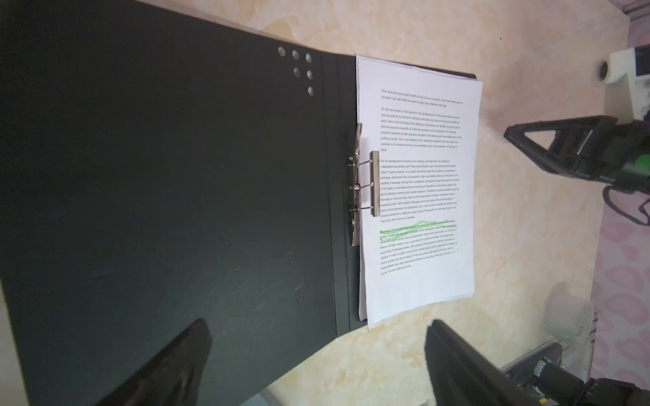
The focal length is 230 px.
Between the clip at 366,190 and the files at 418,246, the object the gripper's fingertips would have to travel farther to reach is the files.
the way the folder at 176,176 has to move sideways to be horizontally centred in the shot: right.
In distance from the camera, the files at 418,246 compared with the folder at 176,176 is farther.
the on-screen vertical direction for getting the files at 418,246 to the folder at 176,176 is up
